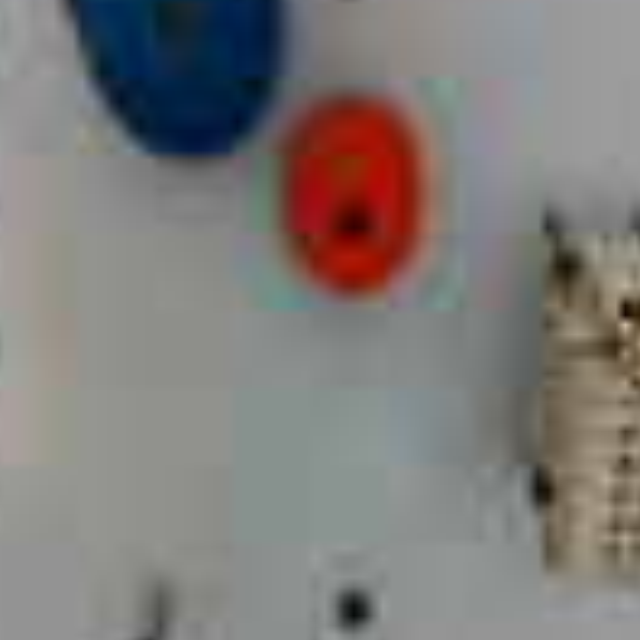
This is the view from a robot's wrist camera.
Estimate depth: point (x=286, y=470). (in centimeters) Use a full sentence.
From where the picture was taken, point (x=286, y=470) is about 32.9 cm away.

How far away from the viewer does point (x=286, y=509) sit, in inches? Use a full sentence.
The camera sees point (x=286, y=509) at a depth of 13.3 in.

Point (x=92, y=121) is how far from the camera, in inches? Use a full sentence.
Point (x=92, y=121) lies at roughly 11.5 in from the camera.

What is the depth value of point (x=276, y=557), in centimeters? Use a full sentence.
Point (x=276, y=557) appears at a camera distance of 34.7 cm.

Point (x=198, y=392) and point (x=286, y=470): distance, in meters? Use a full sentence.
The actual distance between point (x=198, y=392) and point (x=286, y=470) is close to 0.054 m.

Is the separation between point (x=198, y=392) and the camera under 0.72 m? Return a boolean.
true

